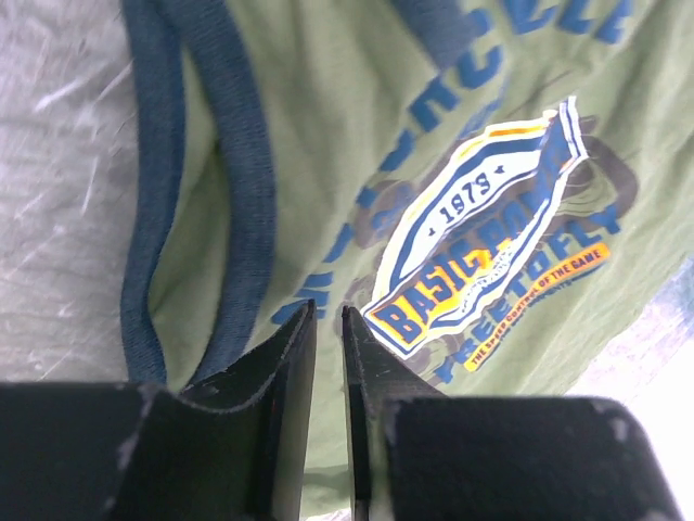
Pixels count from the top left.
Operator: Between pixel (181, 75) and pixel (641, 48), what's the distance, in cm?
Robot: 23.0 centimeters
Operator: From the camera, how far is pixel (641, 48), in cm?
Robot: 21.8 centimeters
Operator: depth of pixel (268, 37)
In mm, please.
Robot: 125 millimeters
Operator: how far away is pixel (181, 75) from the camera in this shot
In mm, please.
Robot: 125 millimeters
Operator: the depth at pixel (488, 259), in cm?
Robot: 26.2 centimeters
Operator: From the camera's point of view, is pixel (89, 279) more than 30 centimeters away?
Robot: nope
